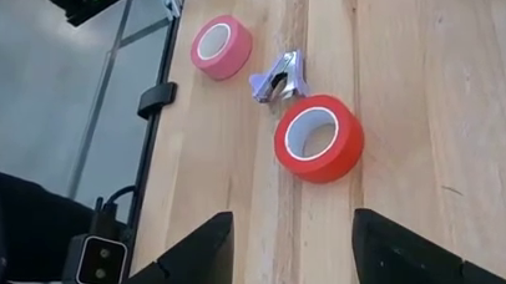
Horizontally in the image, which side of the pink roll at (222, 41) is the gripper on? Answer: Right.
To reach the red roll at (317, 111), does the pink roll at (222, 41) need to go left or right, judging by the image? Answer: Right.
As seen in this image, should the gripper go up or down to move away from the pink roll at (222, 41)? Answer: Down.
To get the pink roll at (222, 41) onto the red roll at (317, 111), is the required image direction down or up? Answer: Down.
